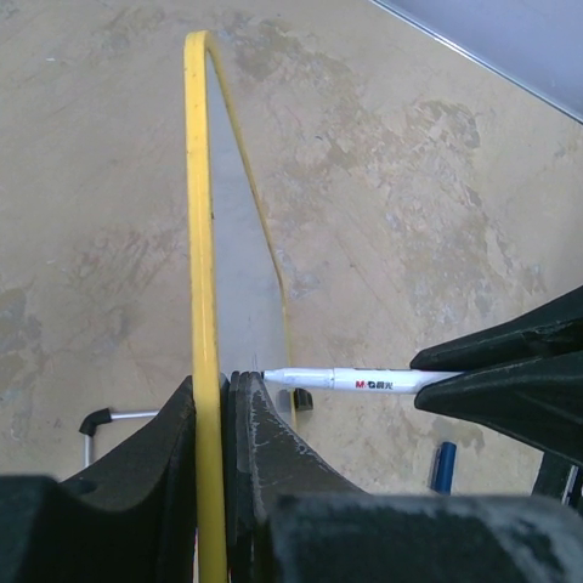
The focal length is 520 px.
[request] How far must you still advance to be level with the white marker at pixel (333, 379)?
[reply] 3.8cm.
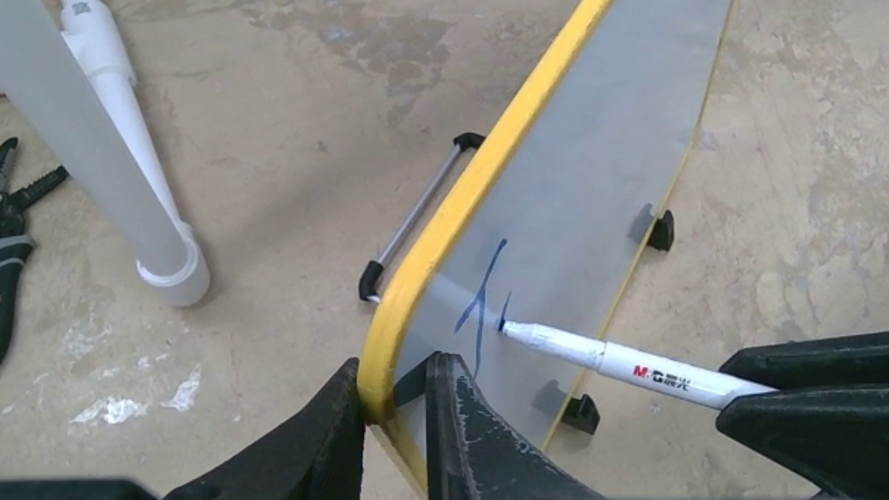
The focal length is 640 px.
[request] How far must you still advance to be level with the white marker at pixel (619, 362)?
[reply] 1.6cm.
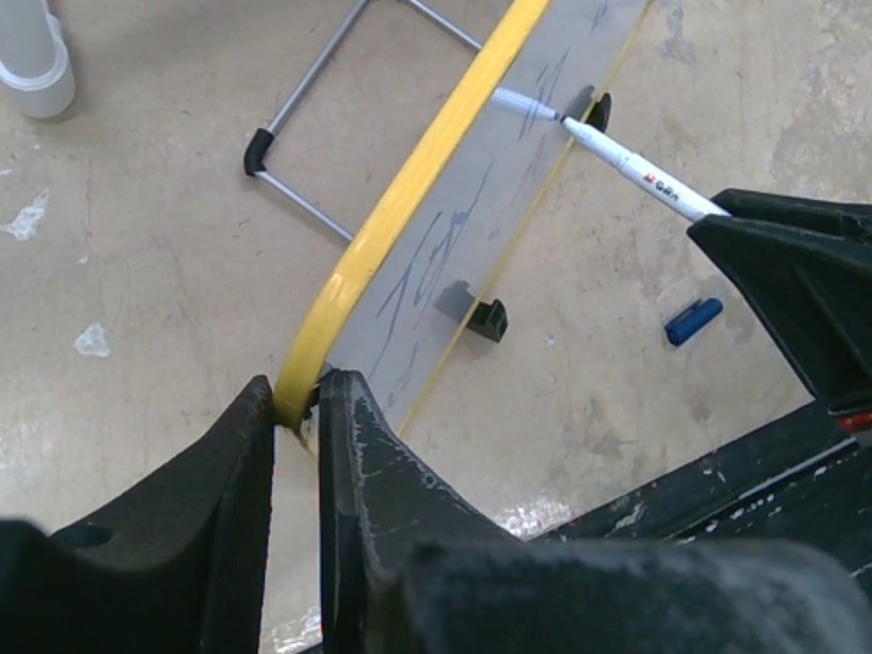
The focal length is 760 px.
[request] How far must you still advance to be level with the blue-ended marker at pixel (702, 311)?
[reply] 20.1cm.
